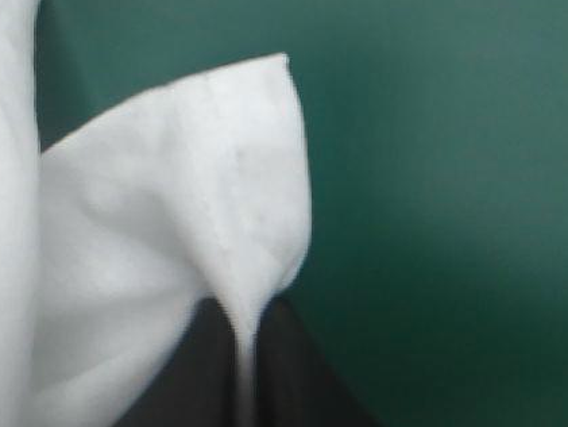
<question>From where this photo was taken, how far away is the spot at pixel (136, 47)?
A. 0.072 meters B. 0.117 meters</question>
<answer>B</answer>
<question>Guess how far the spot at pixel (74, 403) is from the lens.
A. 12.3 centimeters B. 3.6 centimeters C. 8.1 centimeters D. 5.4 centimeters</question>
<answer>A</answer>
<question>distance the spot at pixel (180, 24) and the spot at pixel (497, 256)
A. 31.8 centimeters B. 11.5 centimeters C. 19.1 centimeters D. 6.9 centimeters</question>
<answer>D</answer>
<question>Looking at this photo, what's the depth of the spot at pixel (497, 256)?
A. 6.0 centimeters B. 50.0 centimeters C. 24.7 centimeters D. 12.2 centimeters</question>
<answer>D</answer>
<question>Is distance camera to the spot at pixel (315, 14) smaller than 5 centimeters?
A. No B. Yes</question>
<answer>A</answer>
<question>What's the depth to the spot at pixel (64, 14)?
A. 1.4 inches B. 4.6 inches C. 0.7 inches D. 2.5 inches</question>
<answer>B</answer>
